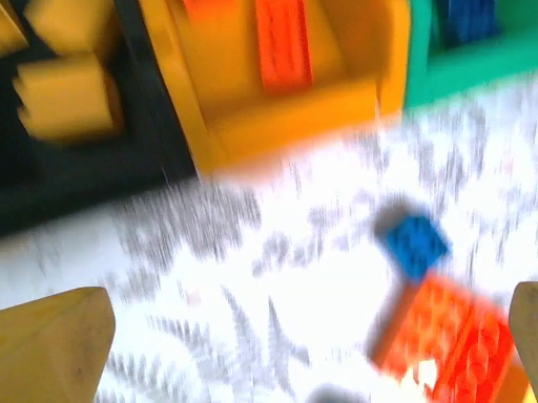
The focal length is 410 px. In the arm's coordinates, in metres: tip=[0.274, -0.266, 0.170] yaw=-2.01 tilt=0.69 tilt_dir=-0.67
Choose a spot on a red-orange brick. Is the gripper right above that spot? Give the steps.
Red-orange brick: at (452, 337)
Spot straight below the gripper: (263, 268)
Error right in the image ~ 0.106 m
Error up in the image ~ -0.041 m
Image right, in the arm's axes = (cos(yaw), sin(yaw)) = (cos(-2.01), sin(-2.01)) = (-0.425, -0.905)
Image up, in the arm's axes = (-sin(yaw), cos(yaw)) = (0.905, -0.425)
Move = error right * image right + error up * image up = 0.106 * (-0.425, -0.905) + (-0.041) * (0.905, -0.425) = (-0.082, -0.079) m
New position = tip + move = (0.274, -0.266) + (-0.082, -0.079) = (0.192, -0.345) m
Distance to move = sqrt((-0.082)**2 + (-0.079)**2) = 0.114 m
Lined up (within 0.02 m)? 0.114 >= 0.02, so no
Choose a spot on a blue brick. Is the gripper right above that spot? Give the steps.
Blue brick: at (414, 241)
Spot straight below the gripper: (263, 268)
Error right in the image ~ 0.086 m
Error up in the image ~ 0.014 m
Image right, in the arm's axes = (cos(yaw), sin(yaw)) = (cos(-2.01), sin(-2.01)) = (-0.425, -0.905)
Image up, in the arm's axes = (-sin(yaw), cos(yaw)) = (0.905, -0.425)
Move = error right * image right + error up * image up = 0.086 * (-0.425, -0.905) + 0.014 * (0.905, -0.425) = (-0.024, -0.084) m
New position = tip + move = (0.274, -0.266) + (-0.024, -0.084) = (0.250, -0.350) m
Distance to move = sqrt((-0.024)**2 + (-0.084)**2) = 0.087 m
Lined up (within 0.02 m)? 0.087 >= 0.02, so no
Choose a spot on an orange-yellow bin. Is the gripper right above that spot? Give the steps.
Orange-yellow bin: at (215, 126)
Spot straight below the gripper: (263, 268)
Error right in the image ~ -0.027 m
Error up in the image ~ 0.072 m
Image right, in the arm's axes = (cos(yaw), sin(yaw)) = (cos(-2.01), sin(-2.01)) = (-0.425, -0.905)
Image up, in the arm's axes = (-sin(yaw), cos(yaw)) = (0.905, -0.425)
Move = error right * image right + error up * image up = -0.027 * (-0.425, -0.905) + 0.072 * (0.905, -0.425) = (0.077, -0.006) m
New position = tip + move = (0.274, -0.266) + (0.077, -0.006) = (0.351, -0.272) m
Distance to move = sqrt(0.077**2 + (-0.006)**2) = 0.077 m
Lined up (within 0.02 m)? 0.077 >= 0.02, so no
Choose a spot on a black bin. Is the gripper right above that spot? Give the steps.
Black bin: at (142, 80)
Spot straight below the gripper: (263, 268)
Error right in the image ~ -0.057 m
Error up in the image ~ 0.082 m
Image right, in the arm's axes = (cos(yaw), sin(yaw)) = (cos(-2.01), sin(-2.01)) = (-0.425, -0.905)
Image up, in the arm's axes = (-sin(yaw), cos(yaw)) = (0.905, -0.425)
Move = error right * image right + error up * image up = -0.057 * (-0.425, -0.905) + 0.082 * (0.905, -0.425) = (0.098, 0.017) m
New position = tip + move = (0.274, -0.266) + (0.098, 0.017) = (0.372, -0.249) m
Distance to move = sqrt(0.098**2 + 0.017**2) = 0.099 m
Lined up (within 0.02 m)? 0.099 >= 0.02, so no
